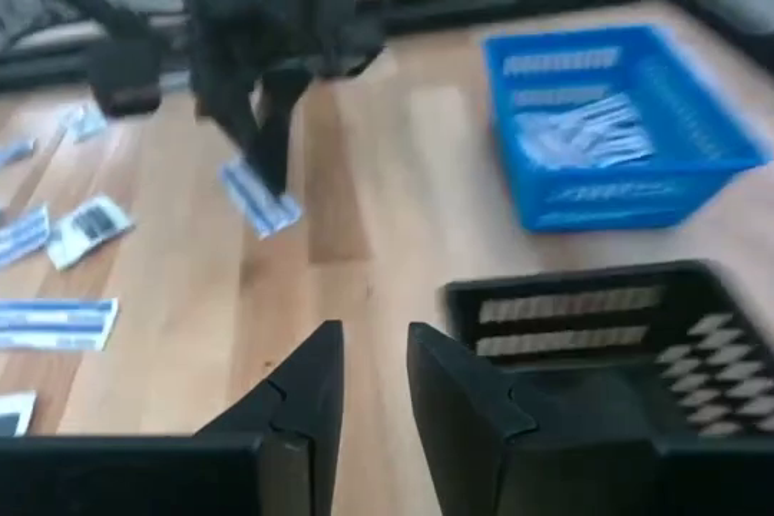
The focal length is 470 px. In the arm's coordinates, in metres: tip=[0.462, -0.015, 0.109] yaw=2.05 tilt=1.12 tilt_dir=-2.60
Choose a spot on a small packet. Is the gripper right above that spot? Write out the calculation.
Small packet: pixel (96, 221)
Going straight down, the gripper lands at: (391, 495)
Error right in the image ≈ -0.196 m
Error up in the image ≈ 0.187 m
Image right, in the arm's axes = (cos(yaw), sin(yaw)) = (cos(2.05), sin(2.05)) = (-0.461, 0.887)
Image up, in the arm's axes = (-sin(yaw), cos(yaw)) = (-0.887, -0.461)
Move = error right · image right + error up · image up = -0.196 · (-0.461, 0.887) + 0.187 · (-0.887, -0.461) = (-0.076, -0.260) m
Goal = tip + move = (0.462, -0.015) + (-0.076, -0.260) = (0.386, -0.275) m
Distance to move = √((-0.076)² + (-0.260)²) = 0.271 m
Lined up (within 0.02 m)? 0.271 ≥ 0.02, so no
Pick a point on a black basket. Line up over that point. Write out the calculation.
Black basket: pixel (648, 321)
Going straight down, the gripper lands at: (391, 495)
Error right in the image ≈ 0.119 m
Error up in the image ≈ 0.058 m
Image right, in the arm's axes = (cos(yaw), sin(yaw)) = (cos(2.05), sin(2.05)) = (-0.461, 0.887)
Image up, in the arm's axes = (-sin(yaw), cos(yaw)) = (-0.887, -0.461)
Move = error right · image right + error up · image up = 0.119 · (-0.461, 0.887) + 0.058 · (-0.887, -0.461) = (-0.106, 0.079) m
Goal = tip + move = (0.462, -0.015) + (-0.106, 0.079) = (0.356, 0.064) m
Distance to move = √((-0.106)² + 0.079²) = 0.132 m
Lined up already (within 0.02 m)? 0.132 ≥ 0.02, so no
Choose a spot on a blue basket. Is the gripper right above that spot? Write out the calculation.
Blue basket: pixel (558, 70)
Going straight down, the gripper lands at: (391, 495)
Error right in the image ≈ 0.146 m
Error up in the image ≈ 0.269 m
Image right, in the arm's axes = (cos(yaw), sin(yaw)) = (cos(2.05), sin(2.05)) = (-0.461, 0.887)
Image up, in the arm's axes = (-sin(yaw), cos(yaw)) = (-0.887, -0.461)
Move = error right · image right + error up · image up = 0.146 · (-0.461, 0.887) + 0.269 · (-0.887, -0.461) = (-0.306, 0.005) m
Goal = tip + move = (0.462, -0.015) + (-0.306, 0.005) = (0.156, -0.010) m
Distance to move = √((-0.306)² + 0.005²) = 0.306 m
Lined up (within 0.02 m)? 0.306 ≥ 0.02, so no
